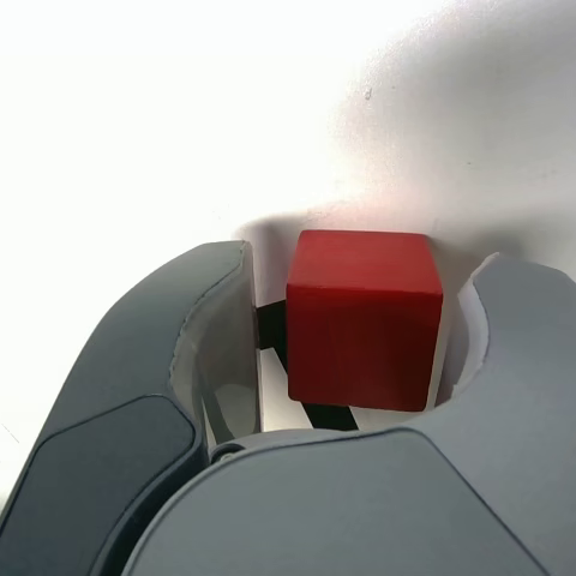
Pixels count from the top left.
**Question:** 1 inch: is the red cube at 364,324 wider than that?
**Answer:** yes

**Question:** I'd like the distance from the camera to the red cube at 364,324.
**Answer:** Around 5 inches.

